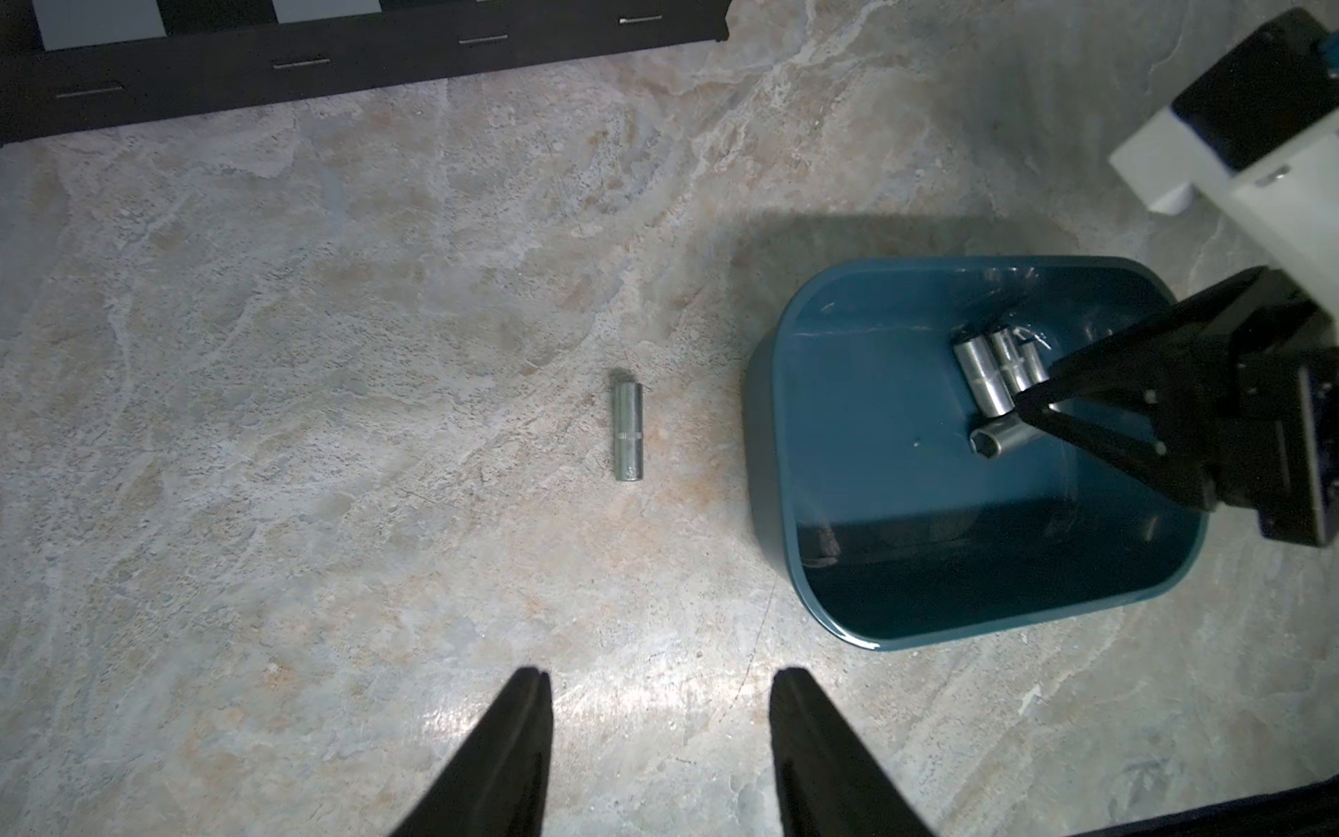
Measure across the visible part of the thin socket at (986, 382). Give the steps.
Real span ≈ 4.7 cm
Opposite edges: (968, 340), (1000, 415)
Apparent span = √((1000 - 968)² + (415 - 340)²) = 82 px
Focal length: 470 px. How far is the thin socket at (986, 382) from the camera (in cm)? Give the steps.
Distance = focal length · real span / apparent span = 470 · 4.7 / 82 = 26.9 cm
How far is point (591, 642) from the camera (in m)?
0.243
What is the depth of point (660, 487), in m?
0.254
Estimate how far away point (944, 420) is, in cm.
28.8
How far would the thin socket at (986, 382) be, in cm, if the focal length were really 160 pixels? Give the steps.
Distance = focal length · real span / apparent span = 160 · 4.7 / 82 = 9.2 cm
